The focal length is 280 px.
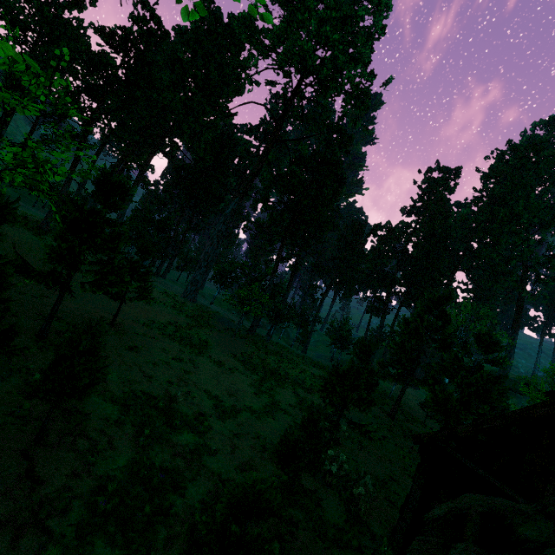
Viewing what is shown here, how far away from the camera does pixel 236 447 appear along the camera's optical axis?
11391 mm

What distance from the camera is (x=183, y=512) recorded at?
7480mm

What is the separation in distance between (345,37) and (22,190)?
56.6 metres

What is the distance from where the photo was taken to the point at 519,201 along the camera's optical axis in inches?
1549

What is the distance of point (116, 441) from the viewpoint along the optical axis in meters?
8.93

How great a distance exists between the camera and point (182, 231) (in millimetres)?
63062

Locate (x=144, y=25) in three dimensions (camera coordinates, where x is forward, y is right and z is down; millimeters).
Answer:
(26625, -12772, -24171)

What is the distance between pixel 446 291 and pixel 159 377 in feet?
70.8

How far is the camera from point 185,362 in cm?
1781

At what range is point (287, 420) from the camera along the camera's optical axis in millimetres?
15938

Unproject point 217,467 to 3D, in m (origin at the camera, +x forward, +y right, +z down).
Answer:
(9.72, -2.11, 6.67)

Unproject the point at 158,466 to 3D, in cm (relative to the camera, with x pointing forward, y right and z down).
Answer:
(808, -347, 549)

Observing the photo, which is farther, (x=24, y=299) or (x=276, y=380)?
(x=276, y=380)

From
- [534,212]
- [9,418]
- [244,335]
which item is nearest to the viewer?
[9,418]

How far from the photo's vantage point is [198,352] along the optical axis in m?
20.9

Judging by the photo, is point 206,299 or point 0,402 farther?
point 206,299

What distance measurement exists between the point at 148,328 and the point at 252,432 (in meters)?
12.9

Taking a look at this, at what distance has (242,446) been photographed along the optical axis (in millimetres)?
11695

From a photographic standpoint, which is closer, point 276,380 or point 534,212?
point 276,380

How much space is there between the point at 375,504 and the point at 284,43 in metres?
39.8

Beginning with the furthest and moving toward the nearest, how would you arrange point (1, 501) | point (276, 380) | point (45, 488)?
1. point (276, 380)
2. point (45, 488)
3. point (1, 501)

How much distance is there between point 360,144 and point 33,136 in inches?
3638

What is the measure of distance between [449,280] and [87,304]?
48.0 m
